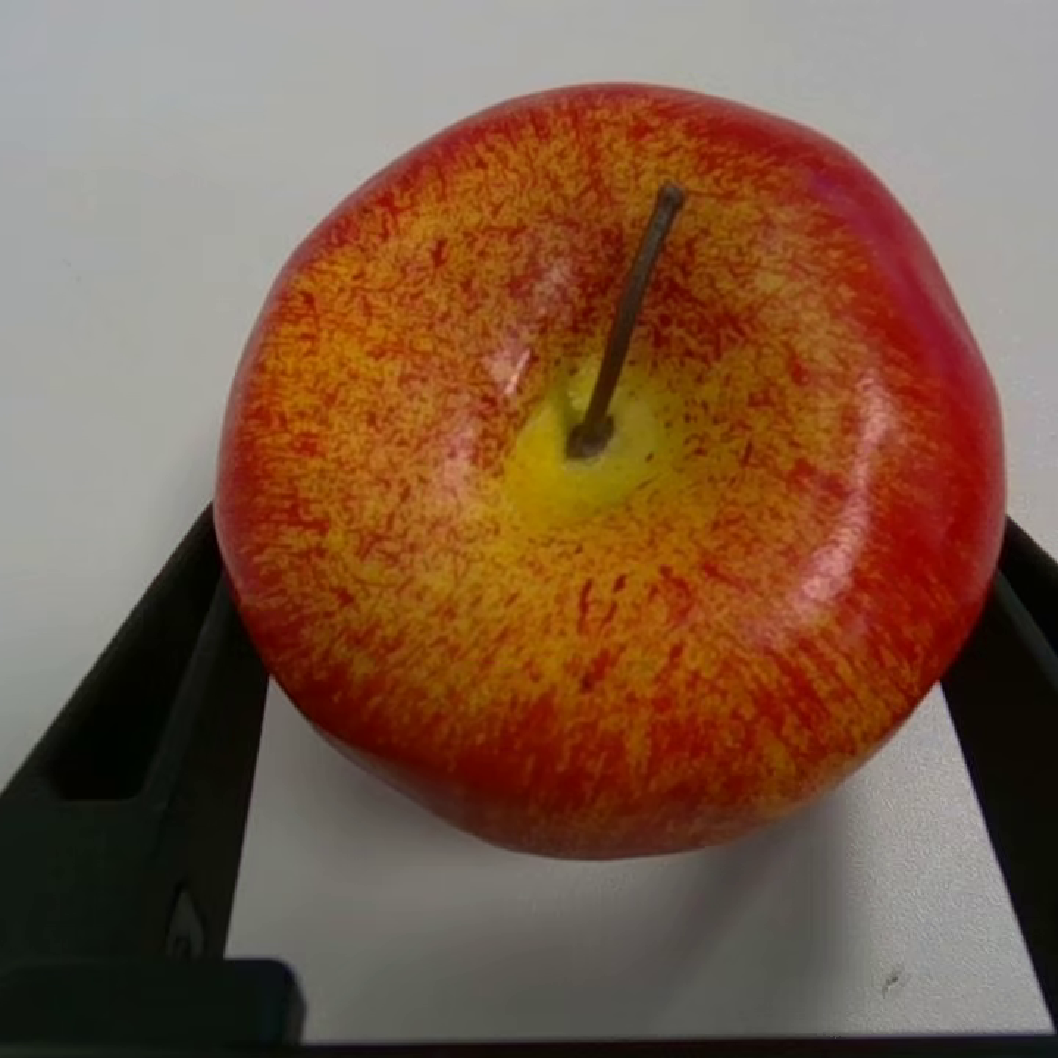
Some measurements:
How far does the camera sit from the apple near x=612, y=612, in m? Its depth is about 0.072 m.
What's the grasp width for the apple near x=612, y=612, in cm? roughly 6.6 cm
